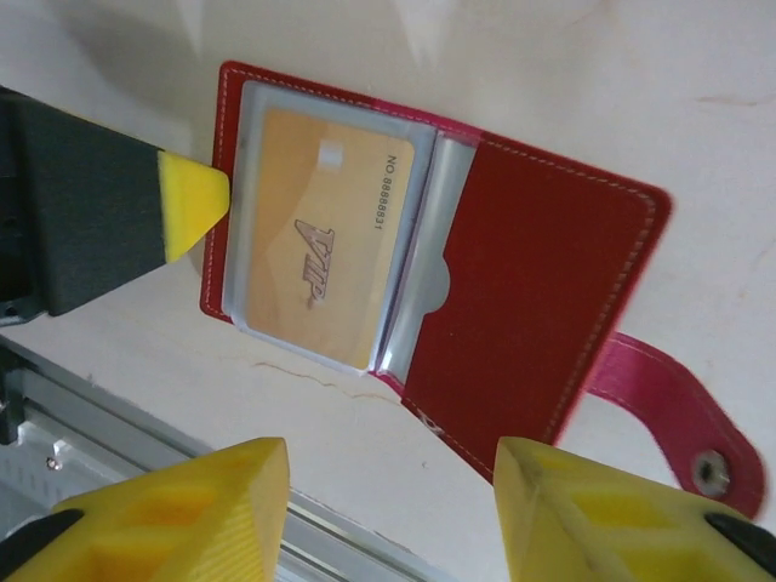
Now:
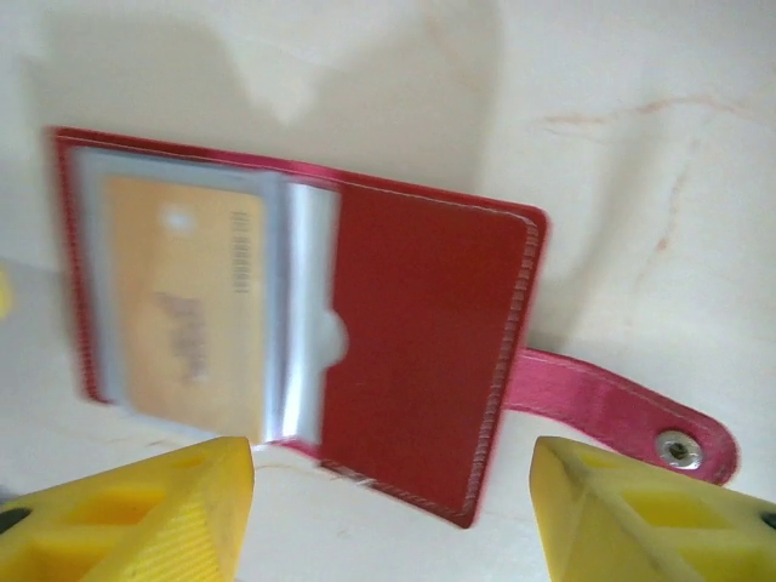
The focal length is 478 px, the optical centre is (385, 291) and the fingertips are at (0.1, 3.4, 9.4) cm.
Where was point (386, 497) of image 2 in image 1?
[450, 449]
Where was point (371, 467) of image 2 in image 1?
[444, 417]
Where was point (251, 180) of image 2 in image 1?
[405, 128]
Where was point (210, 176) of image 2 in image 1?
[369, 121]
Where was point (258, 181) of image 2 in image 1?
[412, 130]
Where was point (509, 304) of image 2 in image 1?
[611, 285]
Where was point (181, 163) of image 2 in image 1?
[344, 106]
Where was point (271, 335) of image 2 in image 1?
[393, 273]
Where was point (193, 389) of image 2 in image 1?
[311, 313]
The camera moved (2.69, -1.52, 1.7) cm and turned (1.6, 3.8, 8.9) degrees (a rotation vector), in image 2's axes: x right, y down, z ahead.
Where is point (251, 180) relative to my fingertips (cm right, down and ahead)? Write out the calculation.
In image 1: (405, 128)
Lens distortion: small
Corrected for the turn = (405, 128) rotated by (-1.6, -3.8, -8.9) degrees = (349, 144)
Parallax in x = 349 − 251 = 98 px
Pixels from centre = 349 − 385 = -36 px
Depth = (focal length × move right − pixels from centre × move ahead) ÷ parallax = (478 × 2.69 − (-36) × 1.7) ÷ 98 = (1285.82 − (-61.2)) ÷ 98 = 1347.02 ÷ 98 = 13.7 cm
Right of the camera = (x − centre x) × depth ÷ focal length = (251 − 385) × 13.7 ÷ 478 = -3.8 cm
Down from the camera = (y − centre y) × depth ÷ focal length = (180 − 291) × 13.7 ÷ 478 = -3.2 cm
Offset = (right, down, depth) − fingertips = (-3.8, -3.2, 13.7) − (0.1, 3.4, 9.4) = (-3.9, -6.6, 4.3) cm
Would the fingertips close on that exact spot? no
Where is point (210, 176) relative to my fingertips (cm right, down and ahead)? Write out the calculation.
In image 1: (369, 121)
Lens distortion: small
Corrected for the turn = (369, 121) rotated by (-1.6, -3.8, -8.9) degrees = (313, 142)
Parallax in x = 313 − 210 = 103 px
Pixels from centre = 313 − 385 = -72 px
Depth = (focal length × move right − pixels from centre × move ahead) ÷ parallax = (478 × 2.69 − (-72) × 1.7) ÷ 103 = (1285.82 − (-122.4)) ÷ 103 = 1408.22 ÷ 103 = 13.7 cm
Right of the camera = (x − centre x) × depth ÷ focal length = (210 − 385) × 13.7 ÷ 478 = -5.0 cm
Down from the camera = (y − centre y) × depth ÷ focal length = (176 − 291) × 13.7 ÷ 478 = -3.3 cm
Offset = (right, down, depth) − fingertips = (-5.0, -3.3, 13.7) − (0.1, 3.4, 9.4) = (-5.1, -6.7, 4.3) cm
Would the fingertips close on that exact spot? no
